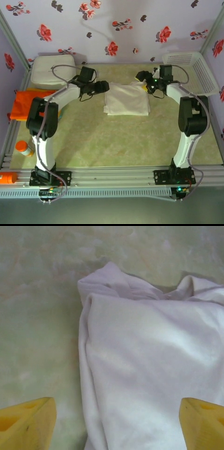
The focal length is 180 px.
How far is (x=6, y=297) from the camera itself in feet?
0.51

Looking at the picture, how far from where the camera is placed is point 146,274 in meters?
0.23

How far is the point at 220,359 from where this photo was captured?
259 mm

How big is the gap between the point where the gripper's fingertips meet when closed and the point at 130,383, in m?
0.07

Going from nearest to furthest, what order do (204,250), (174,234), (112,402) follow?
(112,402) → (174,234) → (204,250)

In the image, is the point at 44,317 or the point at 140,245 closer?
the point at 44,317

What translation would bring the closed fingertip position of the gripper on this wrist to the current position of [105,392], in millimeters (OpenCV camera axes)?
(-9, 17, 63)

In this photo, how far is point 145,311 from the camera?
0.17 meters

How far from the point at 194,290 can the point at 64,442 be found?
0.25 meters

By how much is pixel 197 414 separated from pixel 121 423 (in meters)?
0.10

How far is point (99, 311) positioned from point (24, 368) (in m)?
0.08

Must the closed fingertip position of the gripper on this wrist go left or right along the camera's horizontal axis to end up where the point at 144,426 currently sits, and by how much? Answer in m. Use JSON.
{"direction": "right", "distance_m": 0.026}

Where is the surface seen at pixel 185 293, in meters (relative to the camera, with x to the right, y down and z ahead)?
(0.107, -0.064, 0.264)

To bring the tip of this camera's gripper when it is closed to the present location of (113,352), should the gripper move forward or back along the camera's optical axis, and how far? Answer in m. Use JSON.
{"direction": "forward", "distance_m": 0.068}

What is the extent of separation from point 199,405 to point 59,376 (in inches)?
4.95

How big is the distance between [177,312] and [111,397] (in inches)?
4.59

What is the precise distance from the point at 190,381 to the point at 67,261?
187 mm

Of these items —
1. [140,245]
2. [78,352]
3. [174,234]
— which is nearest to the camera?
[78,352]

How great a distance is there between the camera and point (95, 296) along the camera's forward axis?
0.502 ft

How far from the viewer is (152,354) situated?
7.16 inches

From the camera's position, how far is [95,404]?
6.35 inches

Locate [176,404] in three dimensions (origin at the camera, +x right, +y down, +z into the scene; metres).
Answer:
(0.067, 0.069, 0.187)

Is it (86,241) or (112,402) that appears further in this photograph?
(86,241)

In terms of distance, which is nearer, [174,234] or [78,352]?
[78,352]

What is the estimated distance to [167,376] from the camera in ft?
0.62

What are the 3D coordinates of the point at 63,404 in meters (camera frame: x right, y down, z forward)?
(-0.045, 0.061, 0.169)

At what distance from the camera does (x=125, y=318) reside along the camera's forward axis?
0.545 feet
